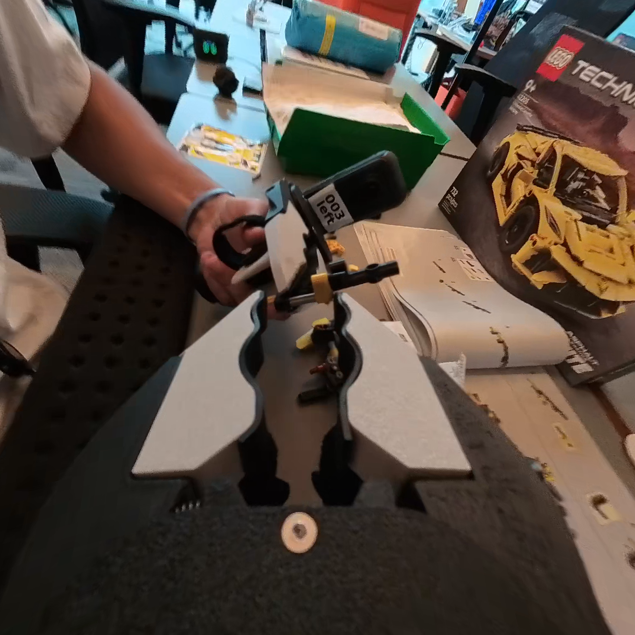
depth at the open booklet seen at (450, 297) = 40.9 cm
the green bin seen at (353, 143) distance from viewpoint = 50.2 cm
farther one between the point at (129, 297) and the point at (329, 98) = The point at (329, 98)
